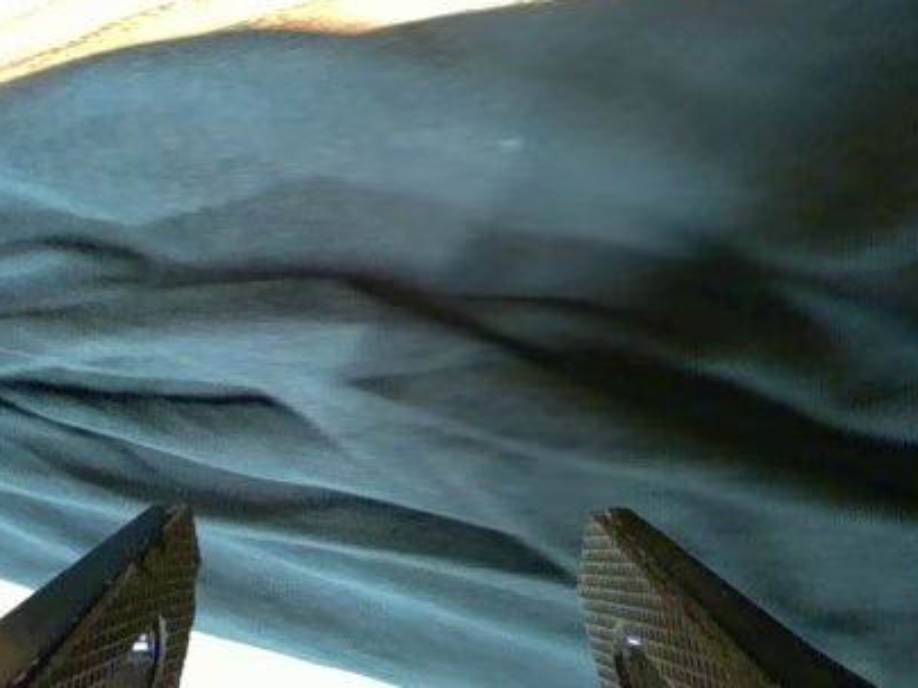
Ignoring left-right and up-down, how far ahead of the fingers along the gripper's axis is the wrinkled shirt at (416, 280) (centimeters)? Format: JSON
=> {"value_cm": 6.6}
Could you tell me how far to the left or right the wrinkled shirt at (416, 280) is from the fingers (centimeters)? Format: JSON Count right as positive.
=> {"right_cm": 0.6}
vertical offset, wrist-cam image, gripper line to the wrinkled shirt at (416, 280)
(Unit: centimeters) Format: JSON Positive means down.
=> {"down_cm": -0.7}
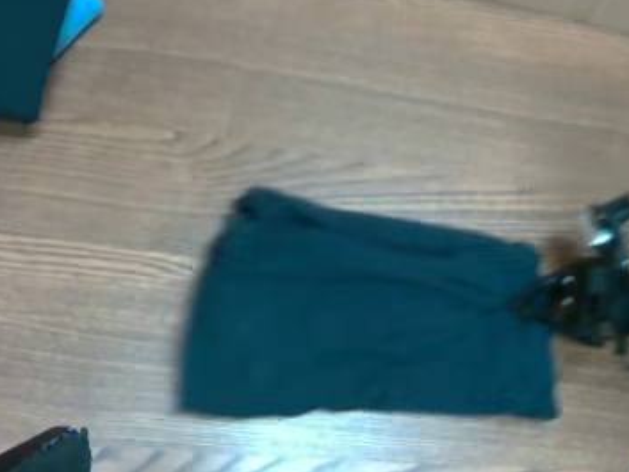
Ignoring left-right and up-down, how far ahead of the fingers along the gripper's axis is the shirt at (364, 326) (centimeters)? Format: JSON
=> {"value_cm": 36.2}
